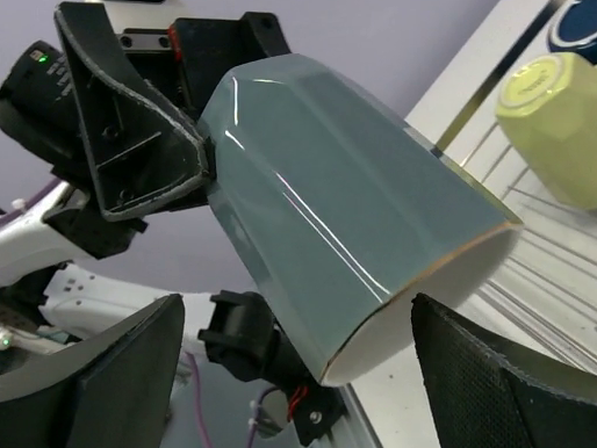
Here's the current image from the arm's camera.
- Would the yellow-green cup at (588, 145) need a longer hook than the light blue cup at (349, 218) to pull it in to the camera?
= yes
- If a tape measure were stretched from the yellow-green cup at (588, 145) to the light blue cup at (349, 218), which way would it unroll in the image, left or right?
= left
- A robot ignoring depth compares the image sizes of the light blue cup at (349, 218) and the yellow-green cup at (588, 145). Would it underestimate or overestimate the true size of the light blue cup at (349, 218) relative to the yellow-green cup at (588, 145)?
= overestimate
- Scanning sideways across the image, starting from which edge, left or right, would the yellow-green cup at (588, 145) turn up later?
= left
